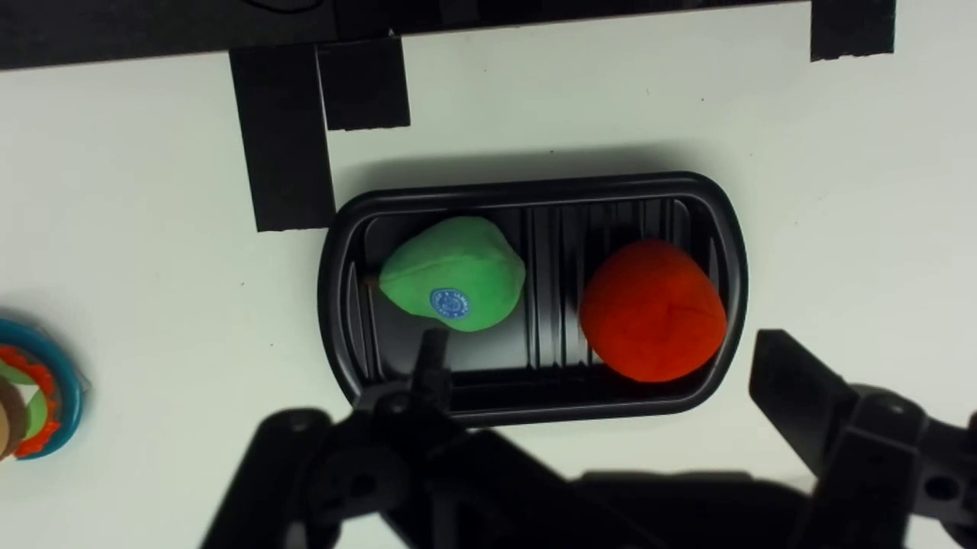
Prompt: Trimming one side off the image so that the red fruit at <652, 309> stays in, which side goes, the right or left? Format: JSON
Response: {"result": "left"}

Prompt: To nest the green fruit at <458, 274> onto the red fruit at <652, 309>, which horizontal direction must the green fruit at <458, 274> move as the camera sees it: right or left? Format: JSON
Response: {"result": "right"}

